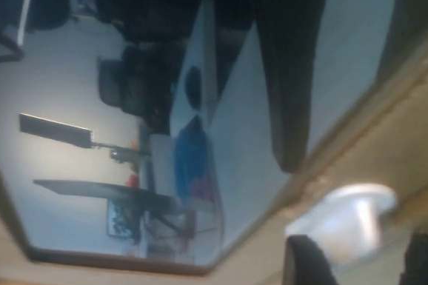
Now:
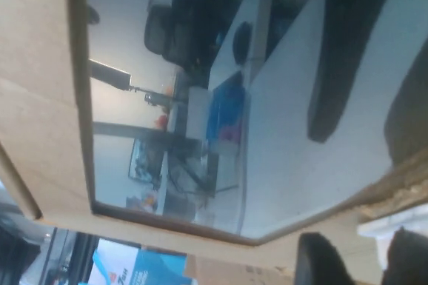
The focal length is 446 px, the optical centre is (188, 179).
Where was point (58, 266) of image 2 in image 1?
out of view
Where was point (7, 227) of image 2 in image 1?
out of view
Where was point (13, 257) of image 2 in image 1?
out of view
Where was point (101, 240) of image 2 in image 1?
out of view
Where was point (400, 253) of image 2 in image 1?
on the gripper
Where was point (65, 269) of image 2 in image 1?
out of view
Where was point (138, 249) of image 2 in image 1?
out of view
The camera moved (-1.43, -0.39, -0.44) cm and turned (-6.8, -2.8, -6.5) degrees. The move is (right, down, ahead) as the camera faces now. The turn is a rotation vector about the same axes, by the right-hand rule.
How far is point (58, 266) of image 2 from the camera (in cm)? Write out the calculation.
Same point in image 1: out of view, so can't triangulate
Estimated depth ≈ 192.4 cm
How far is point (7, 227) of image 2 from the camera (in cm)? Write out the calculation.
Same point in image 1: out of view, so can't triangulate
Estimated depth ≈ 238.8 cm
